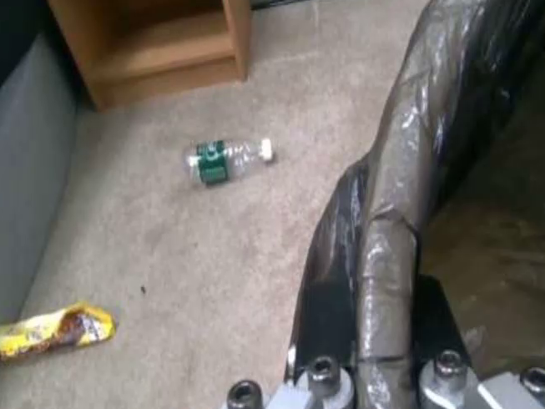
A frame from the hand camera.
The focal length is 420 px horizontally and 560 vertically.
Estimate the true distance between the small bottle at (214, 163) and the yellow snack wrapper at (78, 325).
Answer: 31.9 cm
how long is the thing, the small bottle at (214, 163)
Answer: 16.8 cm
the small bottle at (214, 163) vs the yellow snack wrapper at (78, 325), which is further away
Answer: the small bottle
